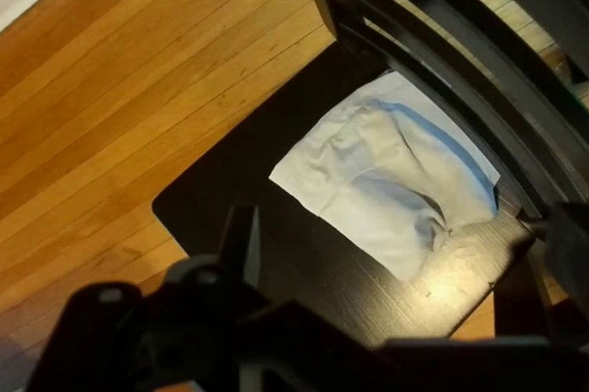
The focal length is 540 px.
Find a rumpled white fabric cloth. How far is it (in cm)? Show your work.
Position in the image: (374, 173)
Opposite edges: (325, 115), (445, 230)
Apparent size = √((445 - 325)² + (230 - 115)²) = 166 px
Physical size ≈ 22.8 cm
Depth = focal length × physical size / apparent size = 540 × 22.8 / 166 = 74.2 cm
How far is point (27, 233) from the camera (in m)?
1.591
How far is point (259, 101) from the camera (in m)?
1.339
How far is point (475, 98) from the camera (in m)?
0.533
